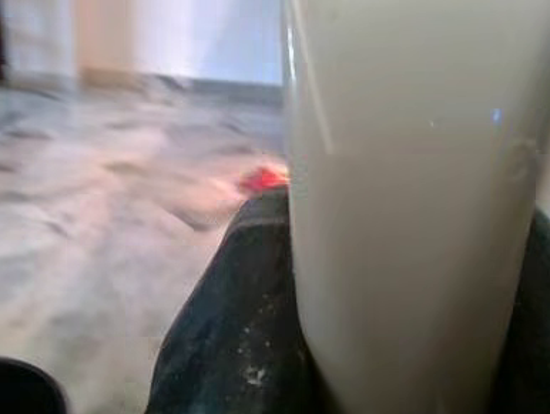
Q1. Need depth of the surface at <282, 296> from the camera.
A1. Roughly 6.1 centimetres from the viewpoint.

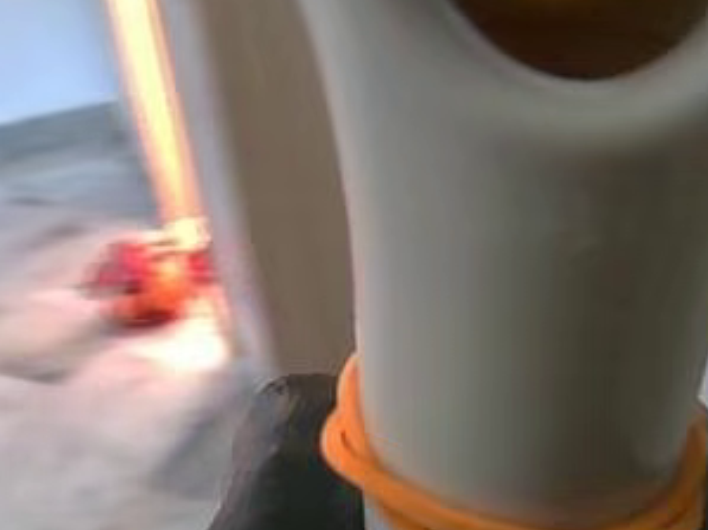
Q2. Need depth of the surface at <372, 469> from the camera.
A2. Roughly 6.0 centimetres from the viewpoint.

